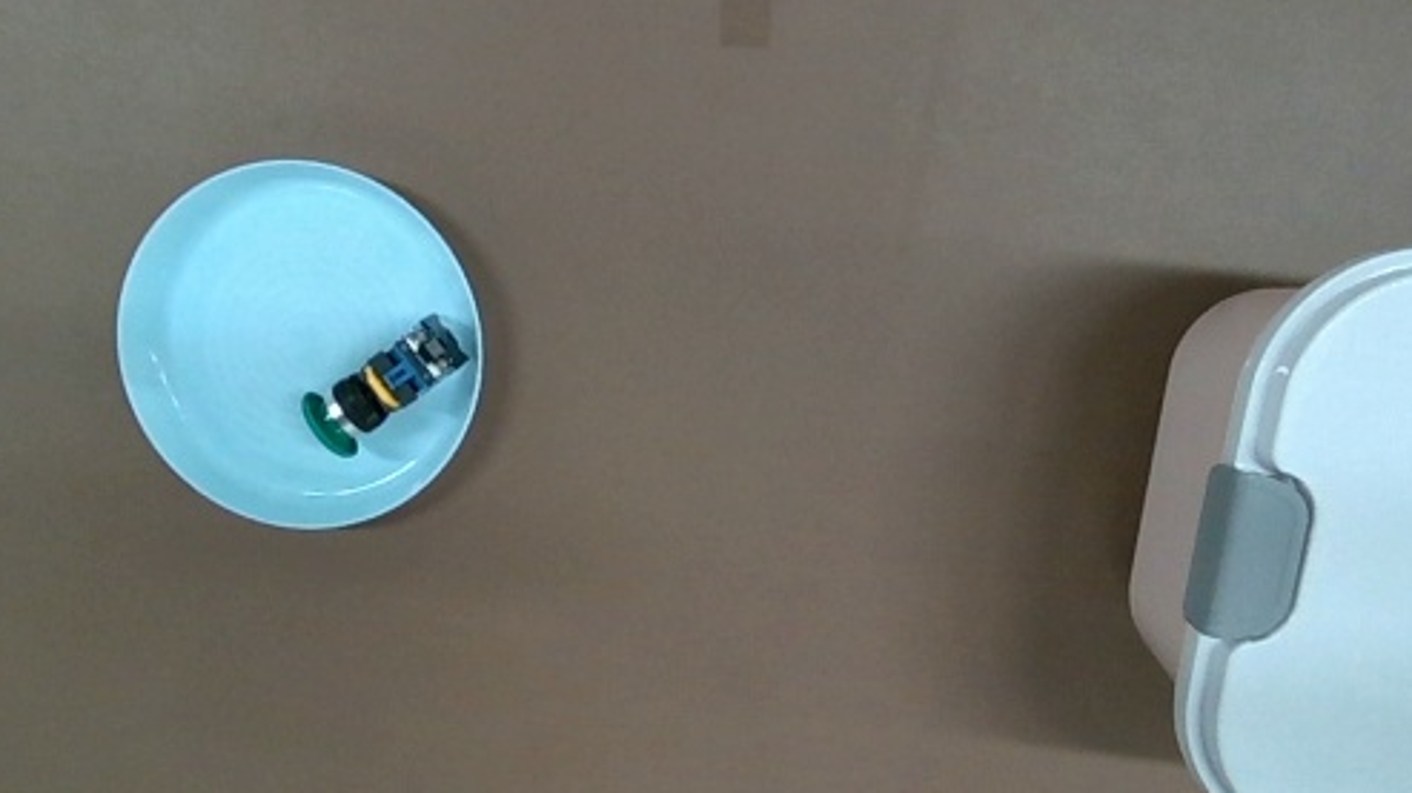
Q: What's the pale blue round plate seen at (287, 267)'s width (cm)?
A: 18.4 cm.
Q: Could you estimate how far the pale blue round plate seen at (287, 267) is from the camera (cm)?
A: 56.0 cm.
